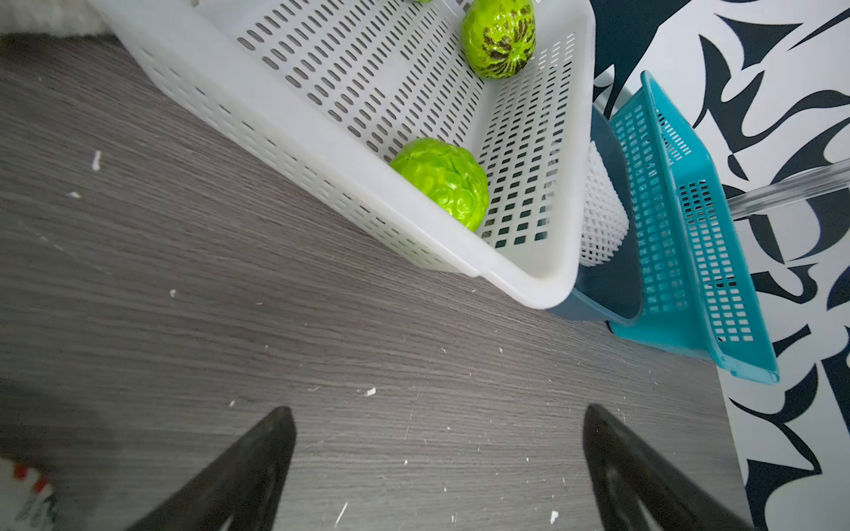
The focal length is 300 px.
How far is the bare green custard apple seen at (497, 32) from the end of the gripper fingers?
1: 12.3 inches 2: 8.1 inches
1: 12.3 inches
In gripper-forward terms, how far away is the bright green custard apple seen at (438, 167) from the tips?
1: 0.5 inches 2: 2.1 inches 3: 4.5 inches 4: 1.0 inches
3: 4.5 inches
How far left or right of the fingertips is the white basket seen at (320, 82)?
1: 3.2 inches left 2: 3.2 inches right
1: 3.2 inches left
Does the hand have to go higher or lower in its camera image to point at the bright green custard apple seen at (438, 167)?
1: down 2: up
2: up
What vertical offset, in the gripper frame, lies between the white basket seen at (320, 82) and the gripper's approach axis?
1: 3.8 inches up 2: 3.8 inches down
1: 3.8 inches up
